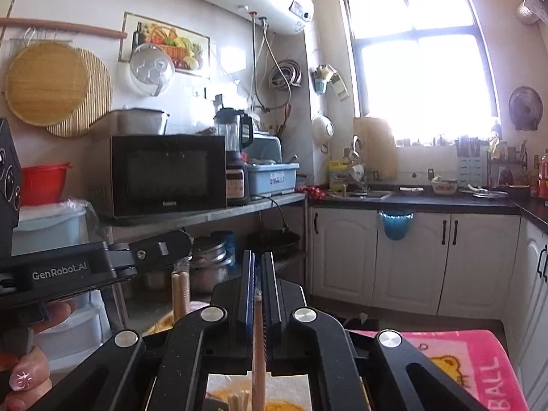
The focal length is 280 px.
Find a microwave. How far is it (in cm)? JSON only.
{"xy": [133, 174], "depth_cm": 78.7}
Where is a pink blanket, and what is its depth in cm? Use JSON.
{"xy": [451, 347], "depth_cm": 39.1}
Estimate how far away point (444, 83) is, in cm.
154.3
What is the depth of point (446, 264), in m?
1.129
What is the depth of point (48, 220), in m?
0.576
